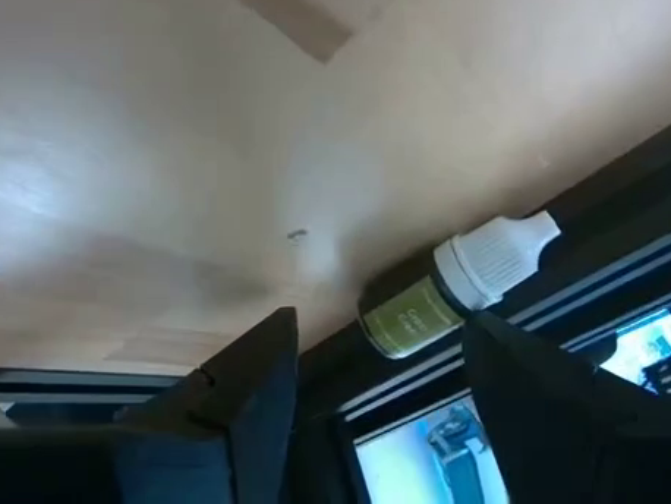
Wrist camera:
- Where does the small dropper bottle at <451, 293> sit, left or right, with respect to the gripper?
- Right.
